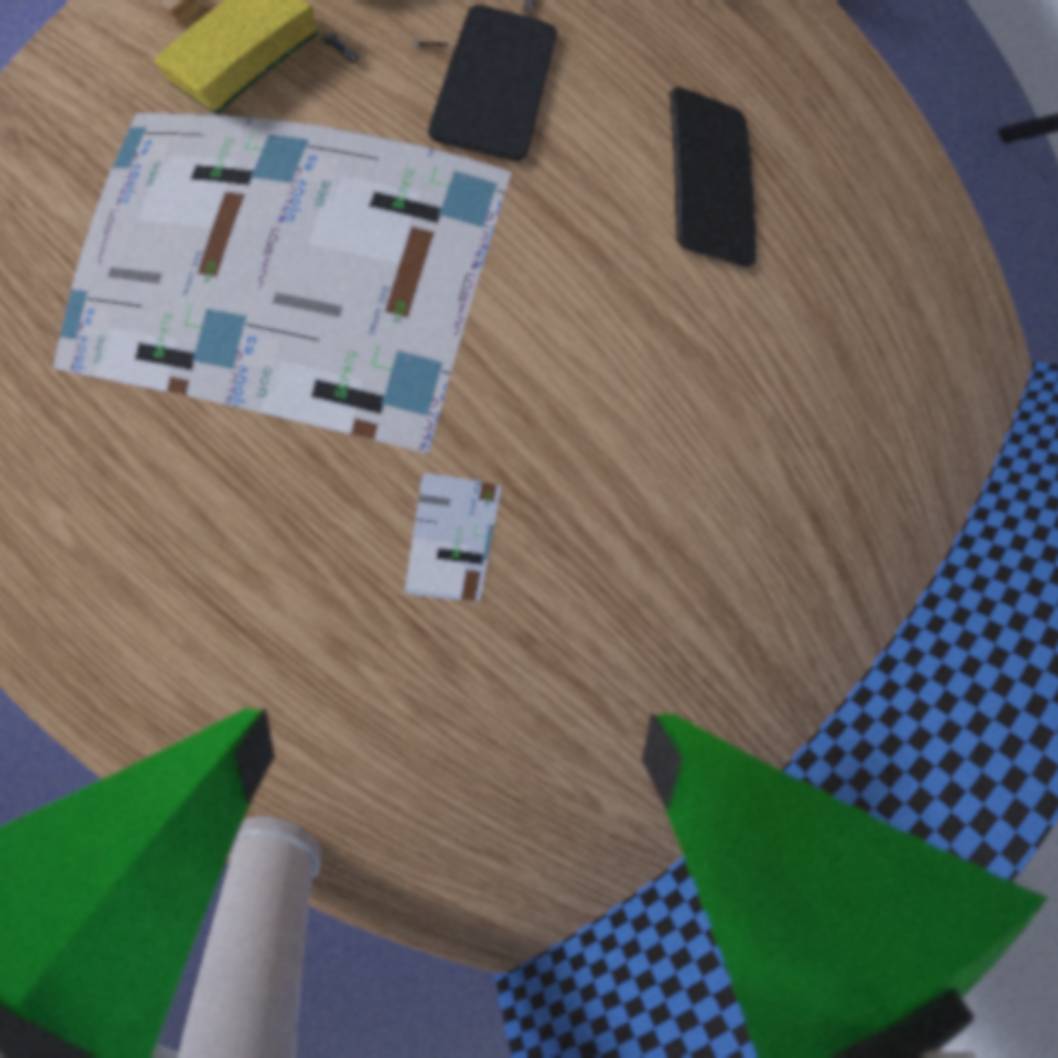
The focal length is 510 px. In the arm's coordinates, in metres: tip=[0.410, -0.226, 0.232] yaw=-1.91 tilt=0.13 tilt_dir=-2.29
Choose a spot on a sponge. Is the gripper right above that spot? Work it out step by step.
Sponge: pixel (234, 47)
Where the gripper would land: (415, 498)
Gap right in the image ≈ -0.131 m
Gap up in the image ≈ 0.329 m
Image right, in the arm's axes = (cos(yaw), sin(yaw)) = (cos(-1.91), sin(-1.91)) = (-0.333, -0.943)
Image up, in the arm's axes = (-sin(yaw), cos(yaw)) = (0.943, -0.333)
Move = gap right × image right + gap up × image up = -0.131 × (-0.333, -0.943) + 0.329 × (0.943, -0.333) = (0.354, 0.014) m
Goal = tip + move = (0.410, -0.226) + (0.354, 0.014) = (0.764, -0.212) m
Distance to move = √(0.354² + 0.014²) = 0.354 m
Lined up (within 0.02 m)? 0.354 ≥ 0.02, so no
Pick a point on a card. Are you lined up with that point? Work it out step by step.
Card: pixel (452, 536)
Where the gripper would land: (415, 498)
Gap right in the image ≈ 0.026 m
Gap up in the image ≈ -0.028 m
Image right, in the arm's axes = (cos(yaw), sin(yaw)) = (cos(-1.91), sin(-1.91)) = (-0.333, -0.943)
Image up, in the arm's axes = (-sin(yaw), cos(yaw)) = (0.943, -0.333)
Move = gap right × image right + gap up × image up = 0.026 × (-0.333, -0.943) + (-0.028) × (0.943, -0.333) = (-0.035, -0.015) m
Goal = tip + move = (0.410, -0.226) + (-0.035, -0.015) = (0.375, -0.241) m
Distance to move = √((-0.035)² + (-0.015)²) = 0.038 m
Lined up (within 0.02 m)? 0.038 ≥ 0.02, so no
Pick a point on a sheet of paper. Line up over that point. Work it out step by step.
Sheet of paper: pixel (283, 272)
Where the gripper would land: (415, 498)
Gap right in the image ≈ -0.088 m
Gap up in the image ≈ 0.156 m
Image right, in the arm's axes = (cos(yaw), sin(yaw)) = (cos(-1.91), sin(-1.91)) = (-0.333, -0.943)
Image up, in the arm's axes = (-sin(yaw), cos(yaw)) = (0.943, -0.333)
Move = gap right × image right + gap up × image up = -0.088 × (-0.333, -0.943) + 0.156 × (0.943, -0.333) = (0.176, 0.031) m
Goal = tip + move = (0.410, -0.226) + (0.176, 0.031) = (0.586, -0.195) m
Distance to move = √(0.176² + 0.031²) = 0.179 m
Lined up before moving (within 0.02 m)? 0.179 ≥ 0.02, so no
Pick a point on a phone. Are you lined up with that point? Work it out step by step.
Phone: pixel (494, 82)
Where the gripper would land: (415, 498)
Gap right in the image ≈ 0.053 m
Gap up in the image ≈ 0.308 m
Image right, in the arm's axes = (cos(yaw), sin(yaw)) = (cos(-1.91), sin(-1.91)) = (-0.333, -0.943)
Image up, in the arm's axes = (-sin(yaw), cos(yaw)) = (0.943, -0.333)
Move = gap right × image right + gap up × image up = 0.053 × (-0.333, -0.943) + 0.308 × (0.943, -0.333) = (0.273, -0.153) m
Goal = tip + move = (0.410, -0.226) + (0.273, -0.153) = (0.683, -0.379) m
Distance to move = √(0.273² + (-0.153)²) = 0.313 m
Lined up (within 0.02 m)? 0.313 ≥ 0.02, so no
